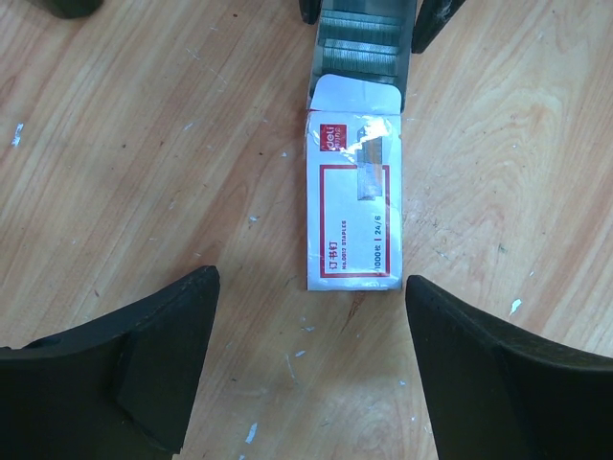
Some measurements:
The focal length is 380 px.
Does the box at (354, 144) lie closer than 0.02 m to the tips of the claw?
No.
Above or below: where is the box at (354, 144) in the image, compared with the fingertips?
Above.
